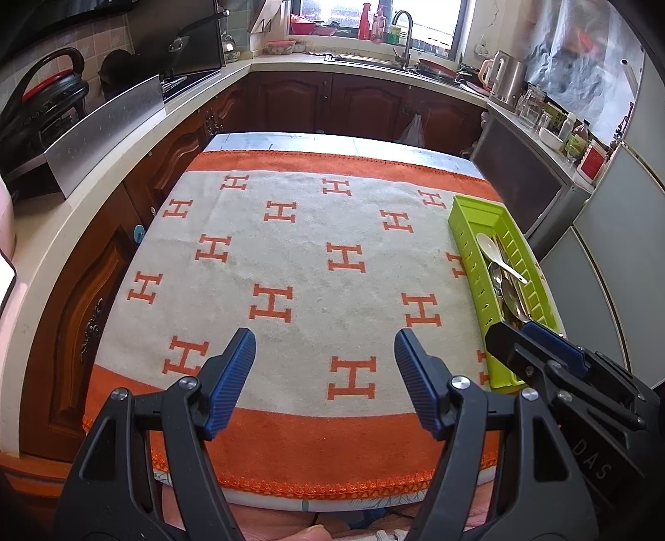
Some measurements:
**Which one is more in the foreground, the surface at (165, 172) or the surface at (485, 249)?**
The surface at (485, 249)

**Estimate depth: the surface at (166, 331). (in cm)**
24.0cm

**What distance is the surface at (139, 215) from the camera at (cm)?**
40.3cm

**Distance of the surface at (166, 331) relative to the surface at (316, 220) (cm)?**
24.8cm

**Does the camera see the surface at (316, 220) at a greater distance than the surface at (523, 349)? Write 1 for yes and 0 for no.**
1

